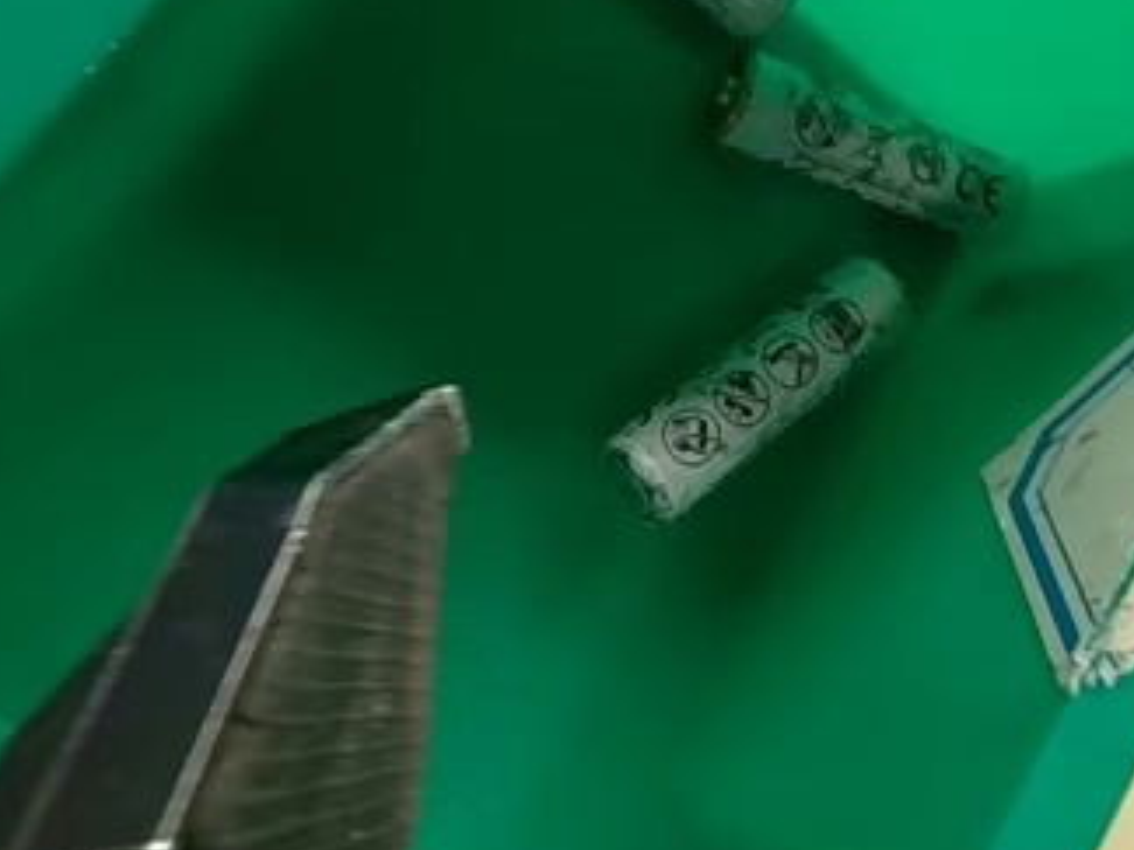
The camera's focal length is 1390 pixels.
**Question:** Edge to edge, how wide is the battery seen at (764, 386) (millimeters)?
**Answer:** Around 14 mm.

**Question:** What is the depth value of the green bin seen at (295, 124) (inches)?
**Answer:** Around 7.4 in.

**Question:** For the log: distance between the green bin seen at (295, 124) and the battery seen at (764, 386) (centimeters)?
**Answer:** Around 7.5 cm.

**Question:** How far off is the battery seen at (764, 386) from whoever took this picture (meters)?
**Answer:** Around 0.202 m.

